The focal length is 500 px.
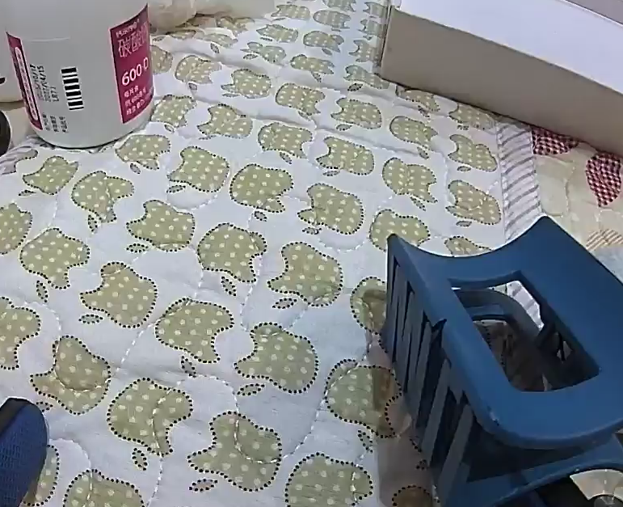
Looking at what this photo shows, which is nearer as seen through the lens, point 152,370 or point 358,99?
point 152,370

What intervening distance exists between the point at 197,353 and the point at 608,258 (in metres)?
0.109

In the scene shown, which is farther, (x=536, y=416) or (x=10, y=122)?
(x=10, y=122)

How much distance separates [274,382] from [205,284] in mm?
34

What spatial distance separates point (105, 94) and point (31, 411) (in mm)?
104

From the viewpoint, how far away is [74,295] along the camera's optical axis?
123 millimetres

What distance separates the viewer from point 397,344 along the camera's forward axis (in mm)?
116

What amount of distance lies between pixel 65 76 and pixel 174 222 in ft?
0.198

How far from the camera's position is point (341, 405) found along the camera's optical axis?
0.382 ft

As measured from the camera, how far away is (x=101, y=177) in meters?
0.149

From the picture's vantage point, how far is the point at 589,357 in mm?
76

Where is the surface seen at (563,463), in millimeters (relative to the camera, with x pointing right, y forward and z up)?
(44, 72, -35)

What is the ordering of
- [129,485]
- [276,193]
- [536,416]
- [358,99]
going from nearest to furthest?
1. [536,416]
2. [129,485]
3. [276,193]
4. [358,99]

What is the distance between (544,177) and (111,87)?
0.527 ft

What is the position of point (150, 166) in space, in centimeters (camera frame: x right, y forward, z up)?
(-5.2, 15.6, 2.9)

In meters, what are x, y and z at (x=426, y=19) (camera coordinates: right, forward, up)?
(0.046, 0.171, 0.089)

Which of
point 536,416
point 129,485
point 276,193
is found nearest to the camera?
point 536,416

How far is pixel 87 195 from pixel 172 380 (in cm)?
6.7

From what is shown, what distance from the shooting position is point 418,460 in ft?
0.361

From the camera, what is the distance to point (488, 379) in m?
0.074

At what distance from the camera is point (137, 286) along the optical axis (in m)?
0.128

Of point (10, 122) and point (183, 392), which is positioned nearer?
point (183, 392)

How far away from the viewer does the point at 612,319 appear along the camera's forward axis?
0.265 ft
